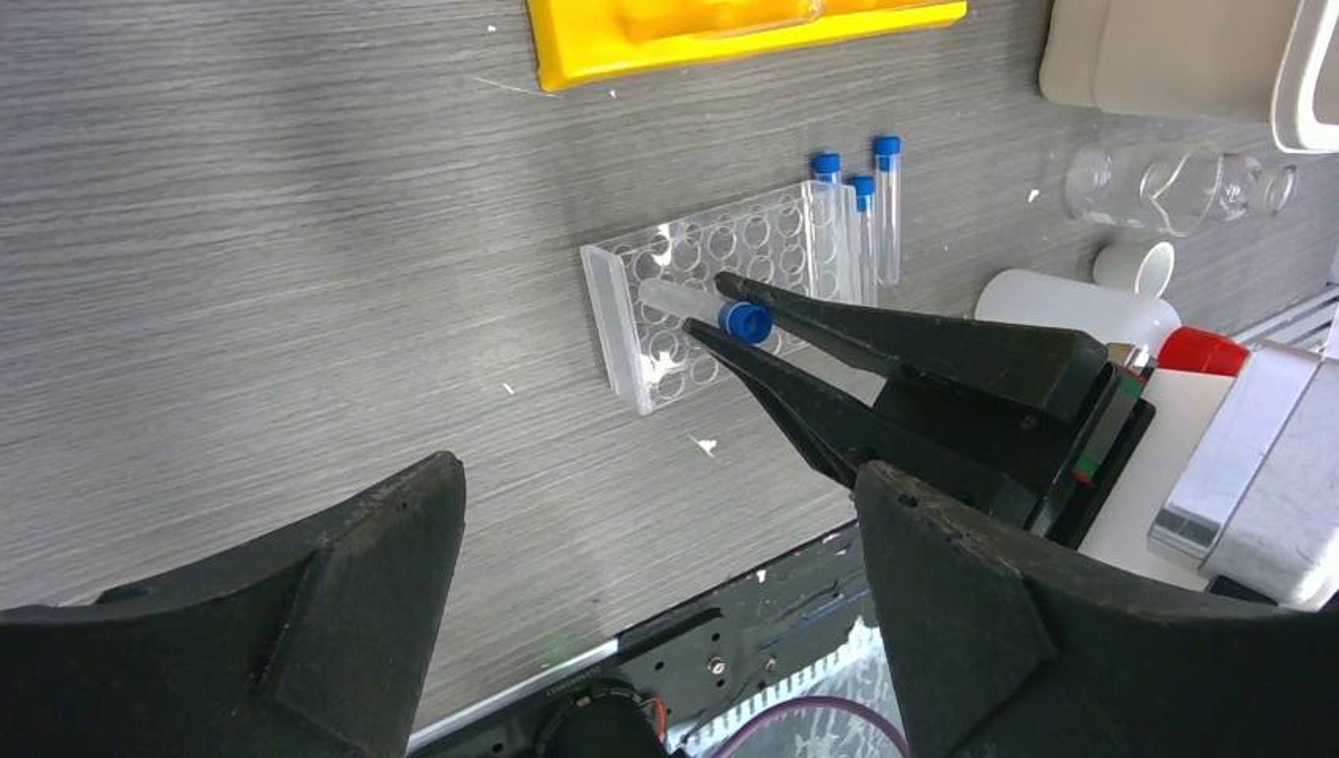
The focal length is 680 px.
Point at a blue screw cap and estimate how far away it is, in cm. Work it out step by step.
Location: (746, 319)
Edge pixels: (722, 308), (769, 331)
Span in pixels = √((769 − 722)² + (331 − 308)²) = 52 px
True span ≈ 1.8 cm
Distance from the camera = focal length × true span / span in pixels = 680 × 1.8 / 52 = 23.5 cm
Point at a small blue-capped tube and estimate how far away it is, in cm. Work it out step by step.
Location: (889, 142)
Edge pixels: (887, 136), (887, 285)
Span in pixels = 285 − 136 = 149 px
True span ≈ 8.5 cm
Distance from the camera = focal length × true span / span in pixels = 680 × 8.5 / 149 = 38.8 cm
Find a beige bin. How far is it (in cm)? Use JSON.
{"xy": [1224, 59], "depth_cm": 31.9}
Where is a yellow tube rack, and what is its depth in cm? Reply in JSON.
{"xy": [602, 38], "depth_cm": 27.0}
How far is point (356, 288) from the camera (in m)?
0.270
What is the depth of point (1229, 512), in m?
0.116
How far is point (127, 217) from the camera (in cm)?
22.8
